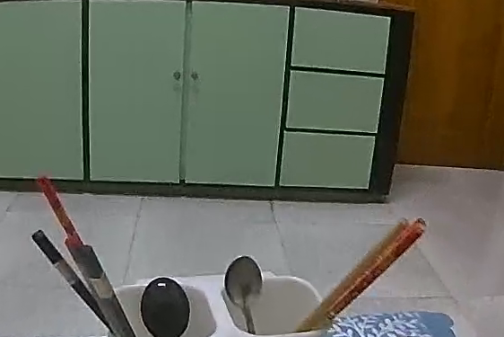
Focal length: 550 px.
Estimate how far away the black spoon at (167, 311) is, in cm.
39.6
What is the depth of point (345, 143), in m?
2.020
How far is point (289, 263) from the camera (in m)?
1.677
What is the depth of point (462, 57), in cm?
240.9
